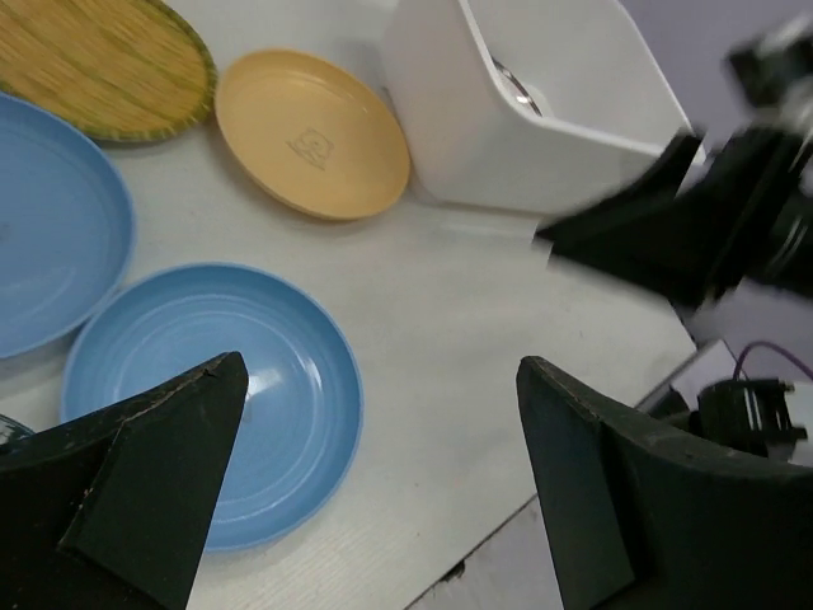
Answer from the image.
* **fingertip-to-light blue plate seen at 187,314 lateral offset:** 5.9 in left
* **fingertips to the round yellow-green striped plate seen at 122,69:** 16.4 in
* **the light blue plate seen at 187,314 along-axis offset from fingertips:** 5.7 in
